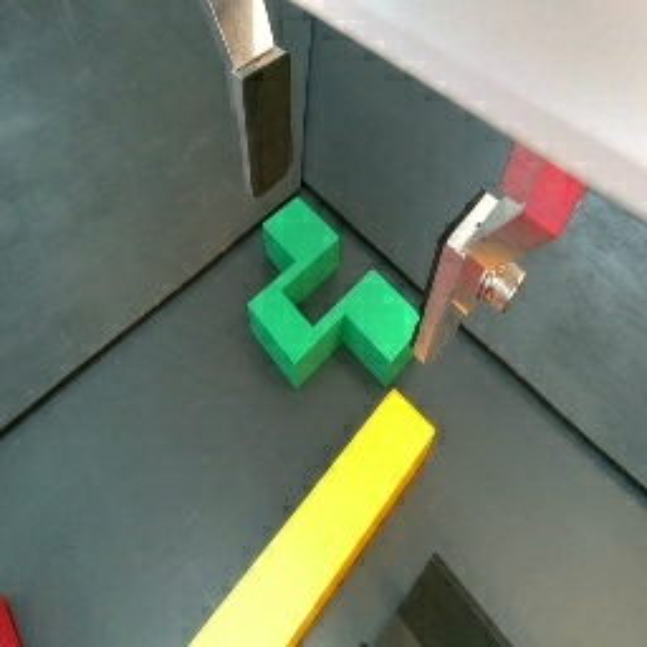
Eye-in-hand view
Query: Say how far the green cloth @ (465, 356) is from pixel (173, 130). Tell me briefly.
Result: No green cloth in view, so I can't say.
